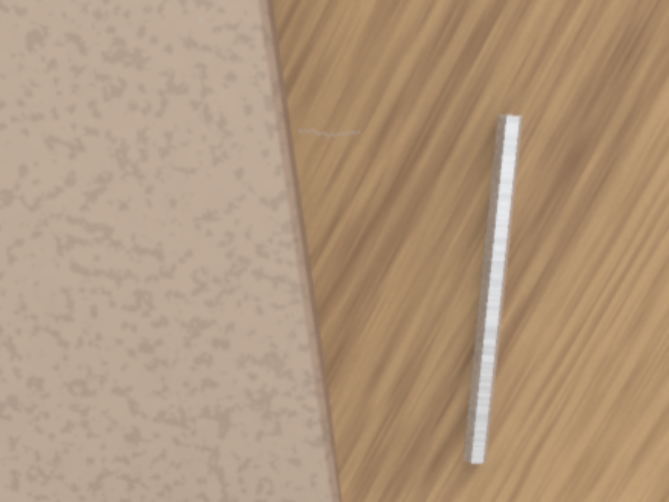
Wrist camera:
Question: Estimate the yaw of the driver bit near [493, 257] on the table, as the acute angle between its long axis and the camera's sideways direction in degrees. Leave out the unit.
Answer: 86

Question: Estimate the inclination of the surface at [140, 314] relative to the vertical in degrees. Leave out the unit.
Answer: 90

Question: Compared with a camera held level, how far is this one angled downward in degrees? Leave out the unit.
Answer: 81

